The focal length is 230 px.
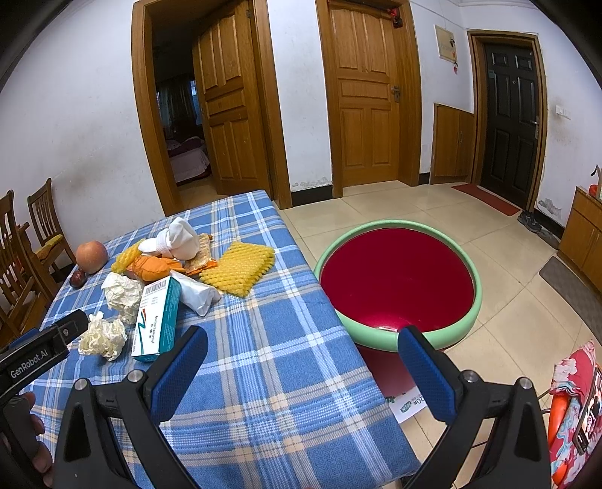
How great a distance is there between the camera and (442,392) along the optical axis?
6.0cm

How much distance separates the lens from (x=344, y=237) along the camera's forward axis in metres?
0.374

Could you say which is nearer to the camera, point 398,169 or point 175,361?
point 175,361

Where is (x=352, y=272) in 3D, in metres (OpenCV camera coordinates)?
(0.092, 0.019, 0.411)

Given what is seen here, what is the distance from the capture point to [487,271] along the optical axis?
3.251ft

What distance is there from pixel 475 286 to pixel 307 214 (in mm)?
1499

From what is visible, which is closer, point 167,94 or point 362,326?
point 362,326

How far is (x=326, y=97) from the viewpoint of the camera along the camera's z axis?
1387 mm

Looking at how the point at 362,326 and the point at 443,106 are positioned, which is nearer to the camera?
the point at 362,326

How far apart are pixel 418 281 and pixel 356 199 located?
5.160 ft

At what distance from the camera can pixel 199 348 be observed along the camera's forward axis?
97mm

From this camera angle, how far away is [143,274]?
0.222m

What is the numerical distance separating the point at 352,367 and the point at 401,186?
2258mm

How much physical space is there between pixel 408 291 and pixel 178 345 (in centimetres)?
43.9

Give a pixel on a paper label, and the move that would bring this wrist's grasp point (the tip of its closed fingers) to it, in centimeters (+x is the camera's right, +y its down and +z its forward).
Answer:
[410,404], offset (20.7, 23.8, 21.5)

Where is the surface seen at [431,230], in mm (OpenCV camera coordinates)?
(217, -52, 341)

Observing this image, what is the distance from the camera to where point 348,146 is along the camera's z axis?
186.6 cm

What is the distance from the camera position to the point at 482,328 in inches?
28.61

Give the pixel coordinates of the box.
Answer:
(156,320)
